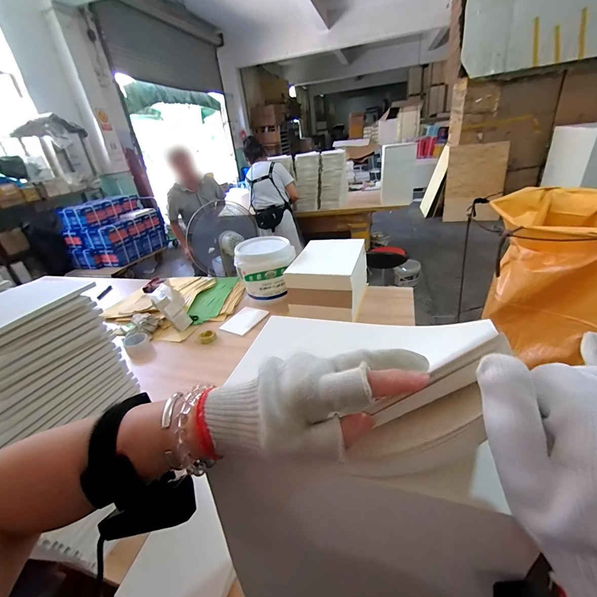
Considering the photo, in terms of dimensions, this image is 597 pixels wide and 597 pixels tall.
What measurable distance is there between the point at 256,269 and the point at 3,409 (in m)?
0.991

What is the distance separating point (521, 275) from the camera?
153.4cm

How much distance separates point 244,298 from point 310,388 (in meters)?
1.316

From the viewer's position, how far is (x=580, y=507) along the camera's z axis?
0.133 metres

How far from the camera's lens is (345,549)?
0.900ft

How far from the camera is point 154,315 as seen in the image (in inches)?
53.05

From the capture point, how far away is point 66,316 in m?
0.512

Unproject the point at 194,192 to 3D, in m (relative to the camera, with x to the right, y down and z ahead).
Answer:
(-0.917, -0.935, 2.677)

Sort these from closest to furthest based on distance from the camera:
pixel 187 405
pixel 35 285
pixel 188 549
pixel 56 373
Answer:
pixel 187 405 → pixel 56 373 → pixel 188 549 → pixel 35 285

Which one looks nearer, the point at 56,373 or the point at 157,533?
the point at 56,373

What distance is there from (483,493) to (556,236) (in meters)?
1.482

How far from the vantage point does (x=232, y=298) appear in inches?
57.85

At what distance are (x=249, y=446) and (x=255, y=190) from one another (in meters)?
2.533

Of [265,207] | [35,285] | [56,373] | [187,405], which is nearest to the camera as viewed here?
[187,405]

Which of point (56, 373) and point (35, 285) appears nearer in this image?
point (56, 373)

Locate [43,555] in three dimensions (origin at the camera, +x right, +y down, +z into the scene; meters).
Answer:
(-0.424, 0.428, 0.504)

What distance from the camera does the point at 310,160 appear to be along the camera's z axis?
8.948 ft

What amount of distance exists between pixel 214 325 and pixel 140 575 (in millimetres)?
834

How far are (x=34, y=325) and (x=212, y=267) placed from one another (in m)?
2.293

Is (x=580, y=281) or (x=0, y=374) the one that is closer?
(x=0, y=374)

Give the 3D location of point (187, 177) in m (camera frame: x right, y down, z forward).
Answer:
(-0.918, -1.001, 2.494)

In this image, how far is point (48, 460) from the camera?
0.749 ft

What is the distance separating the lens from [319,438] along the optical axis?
194mm
